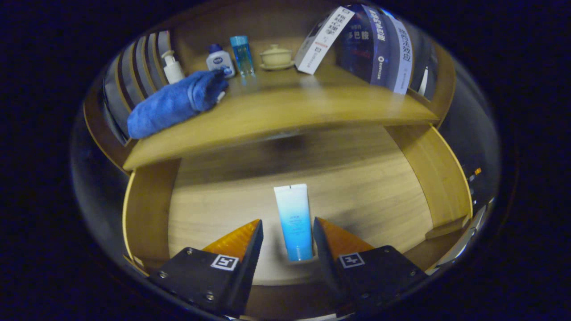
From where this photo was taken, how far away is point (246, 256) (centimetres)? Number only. 7.6
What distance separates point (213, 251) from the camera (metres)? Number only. 0.075
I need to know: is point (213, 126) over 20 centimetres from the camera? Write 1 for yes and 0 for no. 0
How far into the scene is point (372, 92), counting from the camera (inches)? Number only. 7.0
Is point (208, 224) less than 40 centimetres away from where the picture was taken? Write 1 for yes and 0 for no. 1
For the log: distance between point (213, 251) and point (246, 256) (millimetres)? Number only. 24
